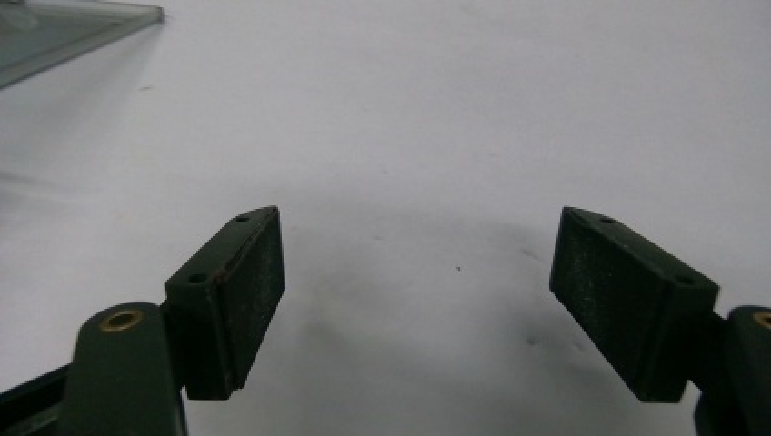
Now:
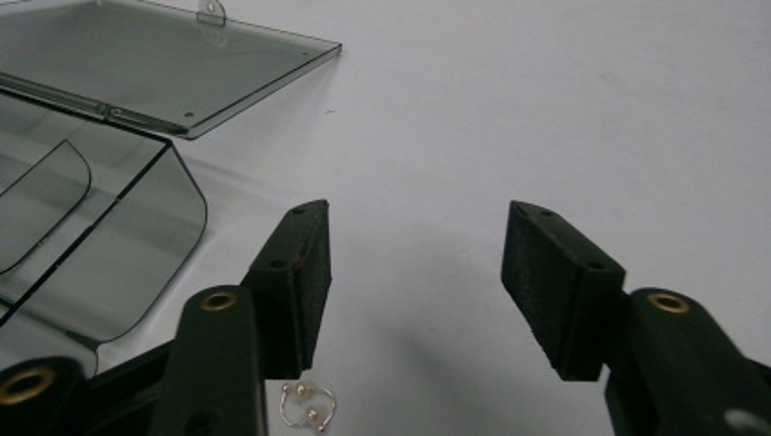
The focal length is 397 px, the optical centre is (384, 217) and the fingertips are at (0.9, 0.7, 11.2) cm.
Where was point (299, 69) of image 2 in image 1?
[94, 37]
